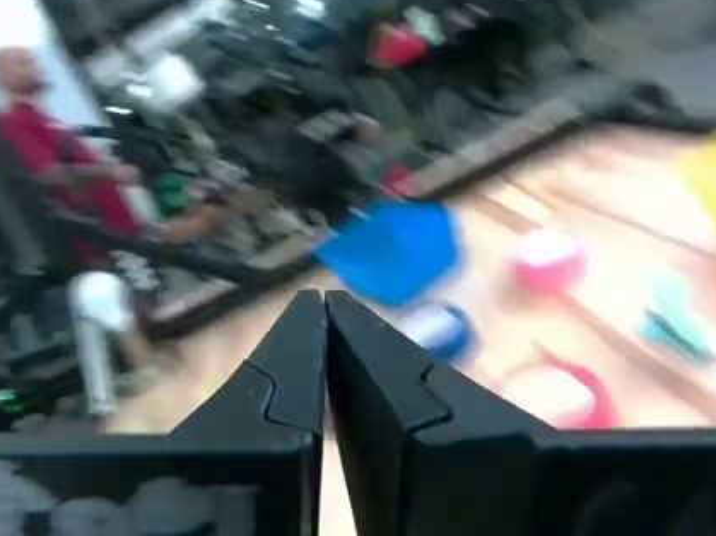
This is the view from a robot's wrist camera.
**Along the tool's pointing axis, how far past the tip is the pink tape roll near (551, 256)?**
about 0.325 m

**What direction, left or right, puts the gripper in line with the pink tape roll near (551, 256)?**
right

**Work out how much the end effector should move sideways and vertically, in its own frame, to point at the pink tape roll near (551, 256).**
right 0.212 m, down 0.130 m

